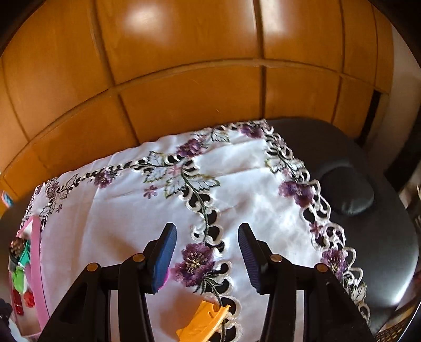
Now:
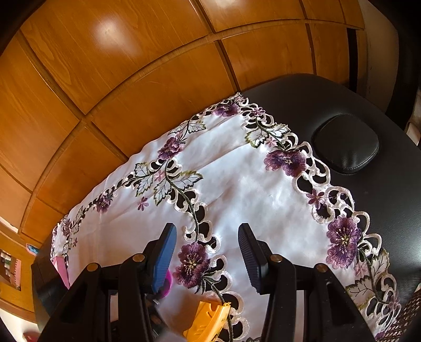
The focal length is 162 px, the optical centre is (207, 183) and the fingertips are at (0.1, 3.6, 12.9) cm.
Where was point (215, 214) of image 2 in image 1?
[227, 221]
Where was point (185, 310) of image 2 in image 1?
[179, 309]
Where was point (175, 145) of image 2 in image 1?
[196, 147]
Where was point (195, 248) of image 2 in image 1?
[201, 249]
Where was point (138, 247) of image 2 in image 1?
[136, 232]
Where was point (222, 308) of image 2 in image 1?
[225, 310]
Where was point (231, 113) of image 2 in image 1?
[255, 136]
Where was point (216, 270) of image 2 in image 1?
[219, 273]
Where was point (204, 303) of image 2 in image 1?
[206, 303]
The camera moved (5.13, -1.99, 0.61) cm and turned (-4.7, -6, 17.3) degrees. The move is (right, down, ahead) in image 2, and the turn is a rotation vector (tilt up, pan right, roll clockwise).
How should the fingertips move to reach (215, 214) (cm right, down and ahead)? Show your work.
In image 1: (227, 221)
Lens distortion: small
With the camera's turn undone = (227, 221) rotated by (4.7, 6, -17.3) degrees = (252, 198)
Disparity in x = 252 − 215 = 37 px
Pixels from centre = 252 − 207 = 45 px
Depth = (focal length × move right − pixels from centre × move ahead) / disparity = (162 × 5.13 − 45 × 0.61) / 37 = (831.06 − 27.45) / 37 = 803.61 / 37 = 21.7 cm
Right of the camera = (x − centre x) × depth / focal length = (215 − 207) × 21.7 / 162 = 1.1 cm
Down from the camera = (y − centre y) × depth / focal length = (214 − 183) × 21.7 / 162 = 4.2 cm
From the fingertips = (right, down, depth) − fingertips = (1.1, 4.2, 21.7) − (0.1, 3.6, 12.9) = (1.0, 0.6, 8.8) cm
Between the fingers? no
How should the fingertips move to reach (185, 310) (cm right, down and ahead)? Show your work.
In image 1: (179, 309)
Lens distortion: too large to triangulate
Estimated depth ≈ 15.1 cm
Right of the camera ≈ -2.6 cm
Down from the camera ≈ 15.4 cm
From the fingertips = (right, down, depth) − fingertips = (-2.6, 15.4, 15.1) − (0.1, 3.6, 12.9) = (-2.7, 11.8, 2.2) cm
Between the fingers? no
